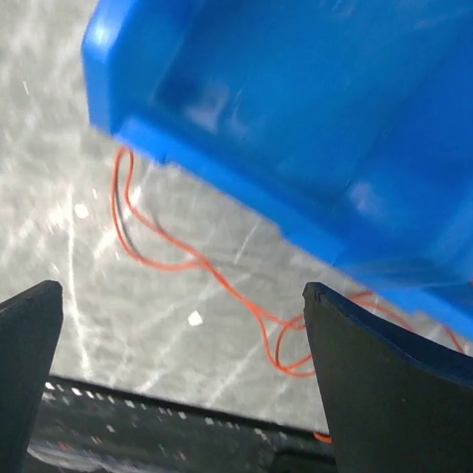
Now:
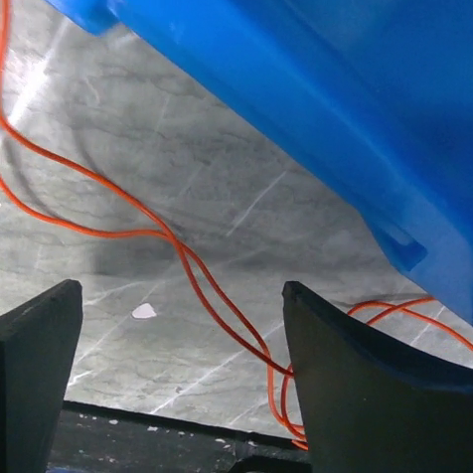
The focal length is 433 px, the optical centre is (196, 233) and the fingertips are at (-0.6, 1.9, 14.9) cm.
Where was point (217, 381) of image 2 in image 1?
[246, 372]
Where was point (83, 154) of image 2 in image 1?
[158, 226]
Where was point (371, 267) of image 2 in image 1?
[321, 276]
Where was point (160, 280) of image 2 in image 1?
[202, 296]
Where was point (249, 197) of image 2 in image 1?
[242, 240]
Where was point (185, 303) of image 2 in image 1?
[218, 311]
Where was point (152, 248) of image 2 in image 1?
[195, 275]
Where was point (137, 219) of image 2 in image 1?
[186, 257]
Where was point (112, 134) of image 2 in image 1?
[171, 215]
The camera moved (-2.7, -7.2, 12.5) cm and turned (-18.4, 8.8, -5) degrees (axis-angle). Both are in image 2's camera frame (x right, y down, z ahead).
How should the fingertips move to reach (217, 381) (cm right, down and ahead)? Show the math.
Match in image 1: (246, 372)
Lens distortion: small
With the camera's turn undone = (246, 372) rotated by (18.4, -8.8, 5) degrees = (172, 229)
Shift in y = 229 - 381 = -152 px
Pixels from centre = 229 - 233 = -4 px
Depth = (focal length · move down - pixels from centre · move ahead) / shift = (433 · (-7.2) - (-4) · 12.5) / (-152) = (-3117.6 - (-50)) / (-152) = -3067.6 / (-152) = 20.2 cm
Right of the camera = (x - centre x) · depth / focal length = (217 - 196) · 20.2 / 433 = 1.0 cm
Down from the camera = (y - centre y) · depth / focal length = (381 - 233) · 20.2 / 433 = 6.9 cm
Offset = (right, down, depth) - fingertips = (1.0, 6.9, 20.2) - (-0.6, 1.9, 14.9) = (1.6, 5.0, 5.3) cm
Would the fingertips close on that exact spot? no
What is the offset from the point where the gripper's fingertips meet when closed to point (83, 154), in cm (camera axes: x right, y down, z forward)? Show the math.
Match in image 1: (158, 226)
Lens distortion: small
With the camera's turn undone = (158, 226) rotated by (18.4, -8.8, 5) degrees = (92, 72)
Shift in y = 72 - 154 = -82 px
Pixels from centre = 72 - 233 = -161 px
Depth = (focal length · move down - pixels from centre · move ahead) / shift = (433 · (-7.2) - (-161) · 12.5) / (-82) = (-3117.6 - (-2012.5)) / (-82) = -1105.1 / (-82) = 13.5 cm
Right of the camera = (x - centre x) · depth / focal length = (83 - 196) · 13.5 / 433 = -3.5 cm
Down from the camera = (y - centre y) · depth / focal length = (154 - 233) · 13.5 / 433 = -2.5 cm
Offset = (right, down, depth) - fingertips = (-3.5, -2.5, 13.5) - (-0.6, 1.9, 14.9) = (-2.9, -4.4, -1.4) cm
Would the fingertips close on that exact spot? no
